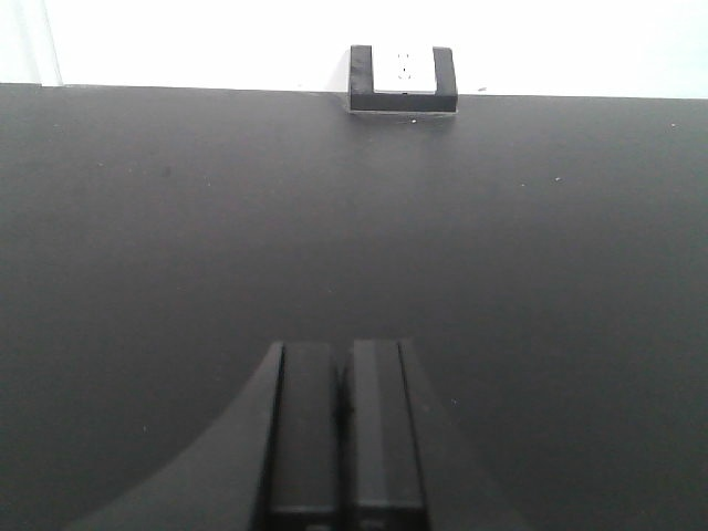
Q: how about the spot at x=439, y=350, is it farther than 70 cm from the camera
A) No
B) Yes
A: A
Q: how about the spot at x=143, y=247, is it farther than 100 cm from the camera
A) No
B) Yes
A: A
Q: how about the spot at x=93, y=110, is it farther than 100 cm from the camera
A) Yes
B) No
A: B
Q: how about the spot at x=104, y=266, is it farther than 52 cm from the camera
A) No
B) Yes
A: A
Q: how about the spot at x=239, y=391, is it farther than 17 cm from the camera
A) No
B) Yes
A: B
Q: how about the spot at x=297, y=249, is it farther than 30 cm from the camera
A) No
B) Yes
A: B
